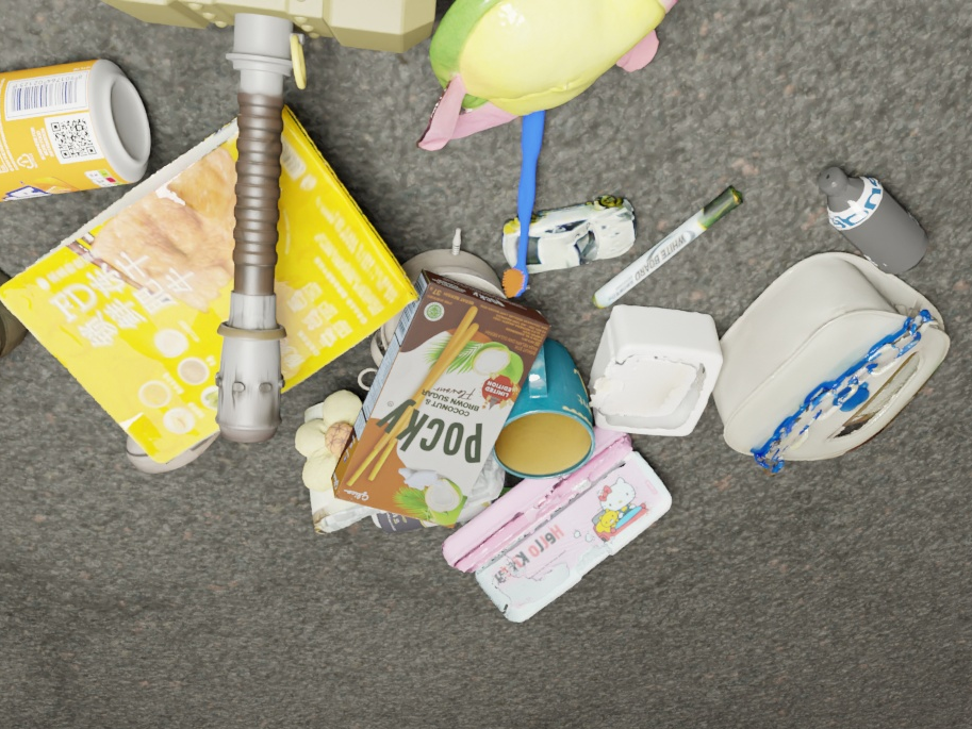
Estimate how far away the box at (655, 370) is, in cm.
83.5
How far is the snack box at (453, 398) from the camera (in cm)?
75.2
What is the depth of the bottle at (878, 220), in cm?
74.6
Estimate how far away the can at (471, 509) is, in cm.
92.9
